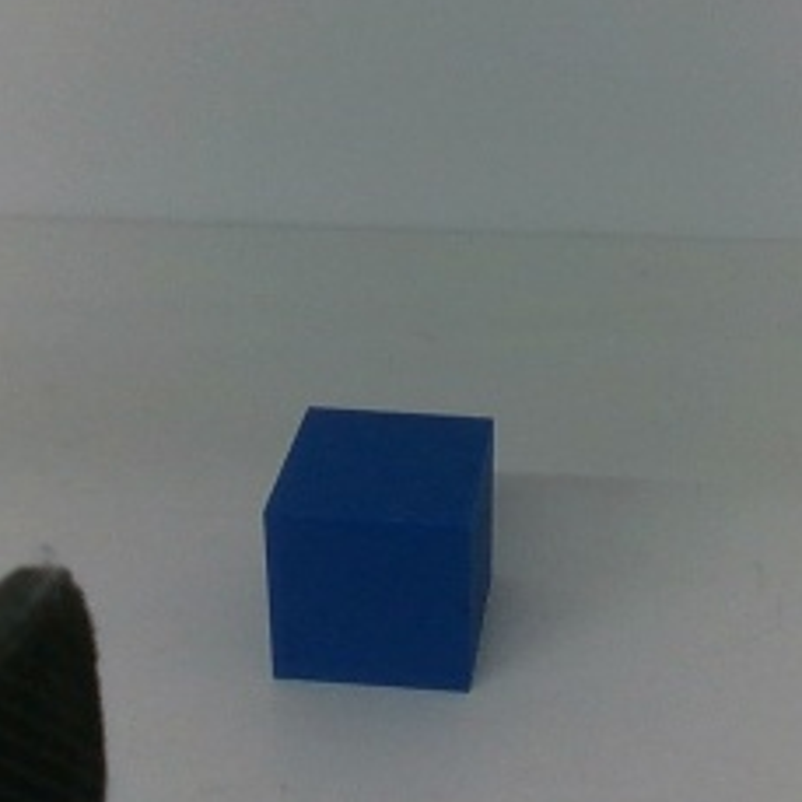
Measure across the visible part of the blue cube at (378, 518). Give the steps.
Physical size ≈ 6.8 cm
Edge pixels: (369, 683), (385, 414)
Size in pixels = √((385 − 369)² + (683 − 414)²) = 269 px
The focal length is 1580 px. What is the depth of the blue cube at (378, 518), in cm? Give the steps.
Distance from the camera = focal length × physical size / size in pixels = 1580 × 6.8 / 269 = 39.9 cm
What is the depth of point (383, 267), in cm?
62.7
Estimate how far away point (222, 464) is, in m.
0.49
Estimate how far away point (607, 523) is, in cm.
46.5
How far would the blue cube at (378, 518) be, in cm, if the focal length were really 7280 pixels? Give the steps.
Distance from the camera = focal length × physical size / size in pixels = 7280 × 6.8 / 269 = 184.0 cm
